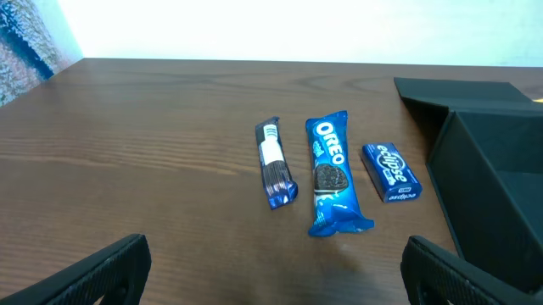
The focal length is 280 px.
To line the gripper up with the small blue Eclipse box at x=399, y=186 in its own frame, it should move 13.1 centimetres to the right and 8.5 centimetres down.
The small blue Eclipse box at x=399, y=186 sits 23.0 centimetres from the gripper's fingertips.
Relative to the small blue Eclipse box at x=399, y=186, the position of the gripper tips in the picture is lower.
